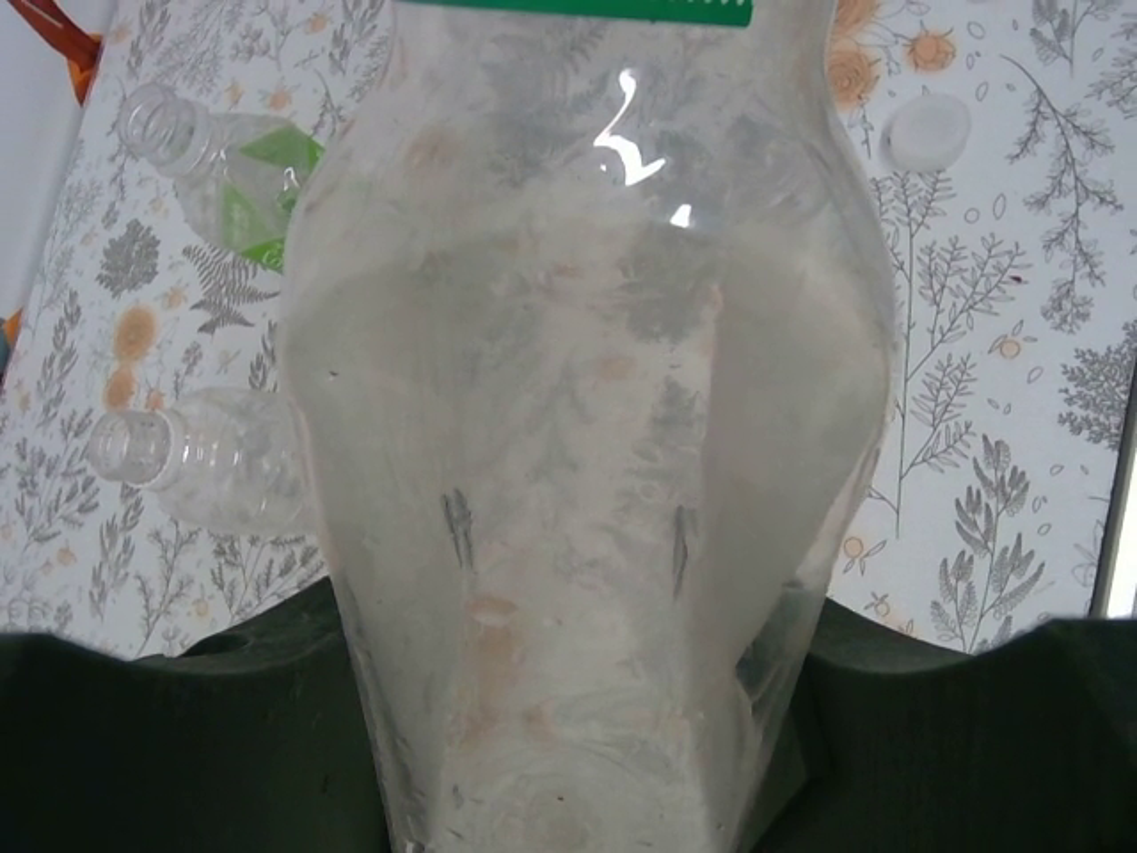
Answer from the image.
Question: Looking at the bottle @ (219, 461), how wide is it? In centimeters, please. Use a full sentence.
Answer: Measured across, the bottle @ (219, 461) comes to 7.1 cm.

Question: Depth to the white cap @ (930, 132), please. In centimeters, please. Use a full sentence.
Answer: The distance from the camera to the white cap @ (930, 132) is 31.9 cm.

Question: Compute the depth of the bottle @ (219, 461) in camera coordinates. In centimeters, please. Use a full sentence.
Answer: The bottle @ (219, 461) has a depth from the camera of 27.5 cm.

